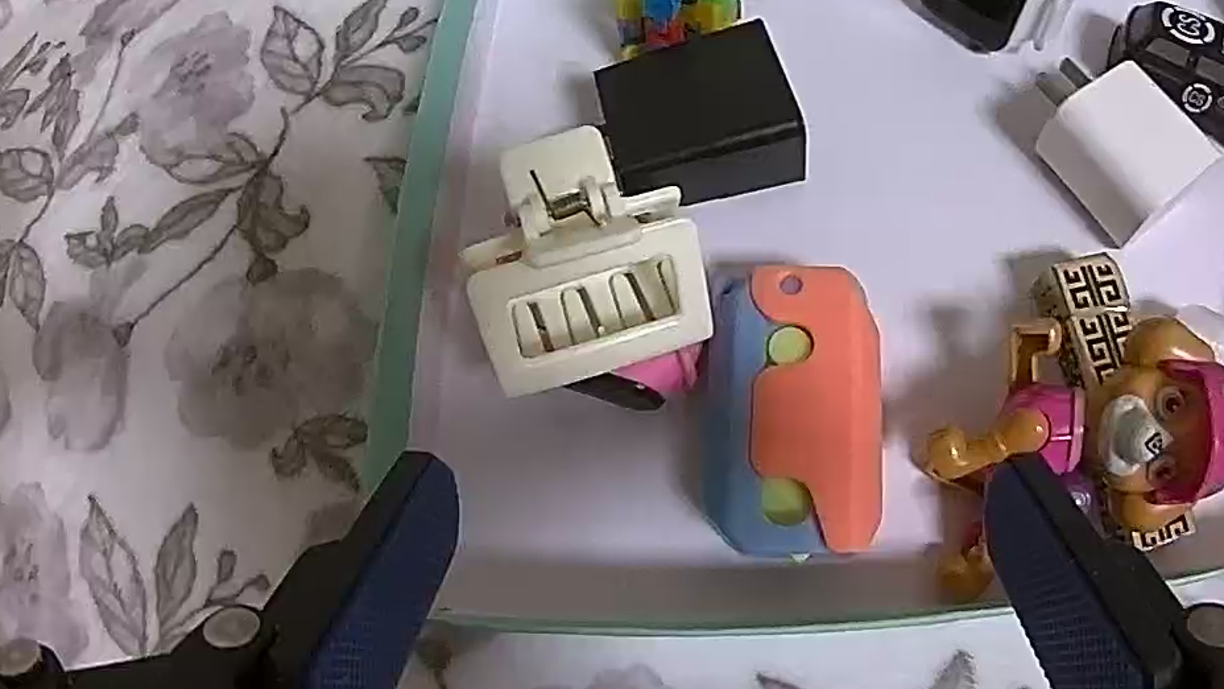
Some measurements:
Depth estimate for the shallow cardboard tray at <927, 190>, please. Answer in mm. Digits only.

231

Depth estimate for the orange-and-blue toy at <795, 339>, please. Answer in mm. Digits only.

192

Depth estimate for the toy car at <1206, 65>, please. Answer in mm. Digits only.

219

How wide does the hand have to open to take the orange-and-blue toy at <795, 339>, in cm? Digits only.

4.2

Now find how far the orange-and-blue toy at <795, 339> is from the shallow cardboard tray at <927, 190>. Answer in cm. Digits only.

7.0

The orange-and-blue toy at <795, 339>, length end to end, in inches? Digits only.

2.7

